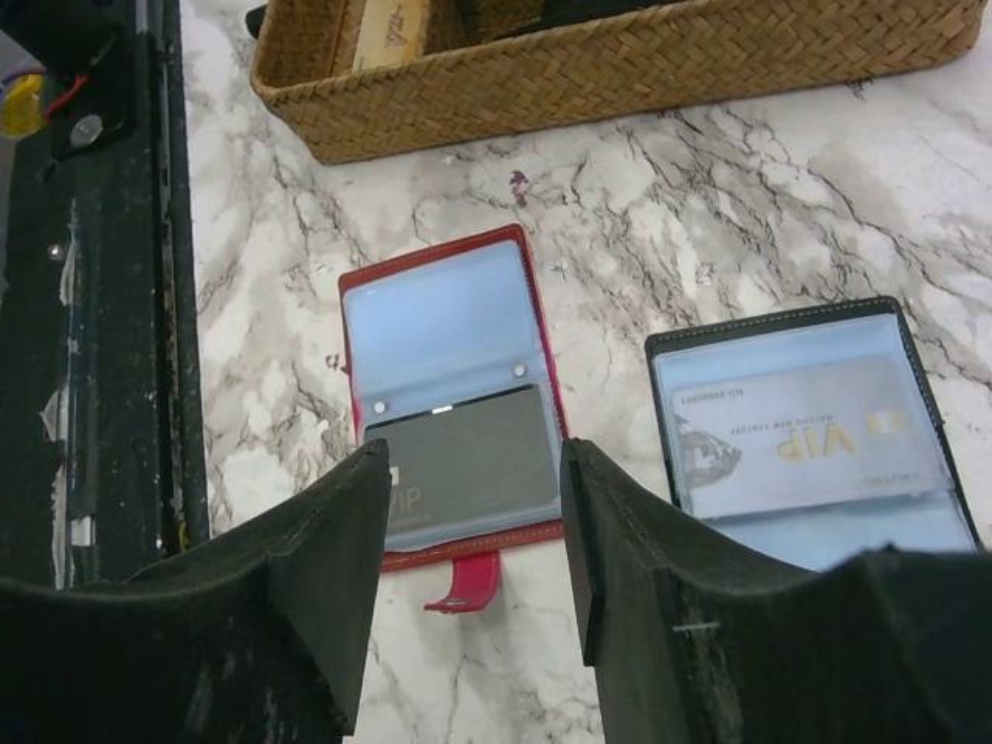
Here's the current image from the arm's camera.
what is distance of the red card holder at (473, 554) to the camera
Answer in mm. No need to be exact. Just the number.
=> 265
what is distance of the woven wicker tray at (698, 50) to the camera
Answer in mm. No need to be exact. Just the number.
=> 276
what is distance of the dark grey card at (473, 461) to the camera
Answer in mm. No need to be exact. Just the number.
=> 269
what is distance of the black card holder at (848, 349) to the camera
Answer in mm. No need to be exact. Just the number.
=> 242
